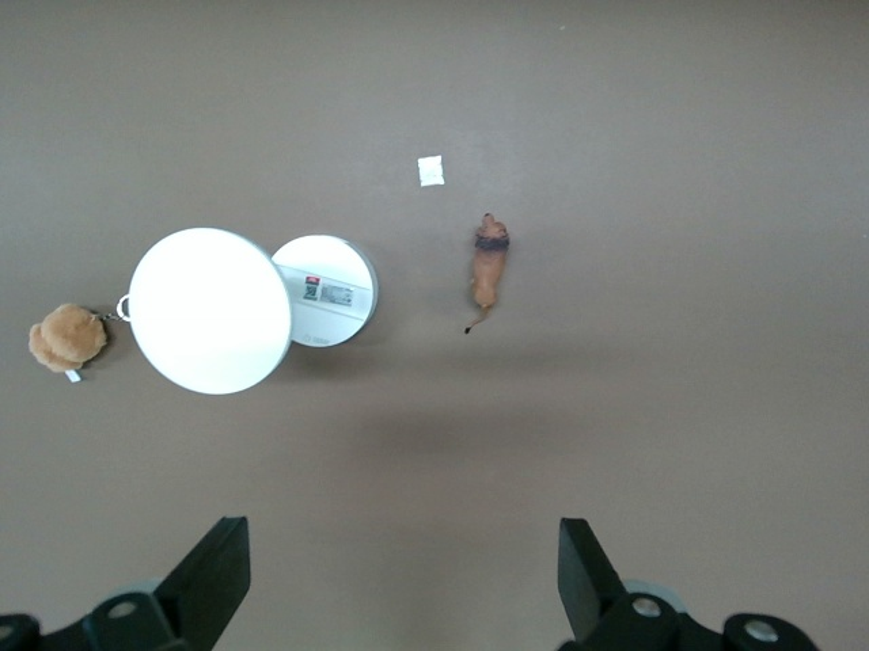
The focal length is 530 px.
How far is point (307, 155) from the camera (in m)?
0.56
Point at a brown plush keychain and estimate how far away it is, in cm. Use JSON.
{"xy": [68, 338], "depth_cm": 56.1}
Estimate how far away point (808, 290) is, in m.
0.56
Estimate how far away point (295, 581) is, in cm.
64.3
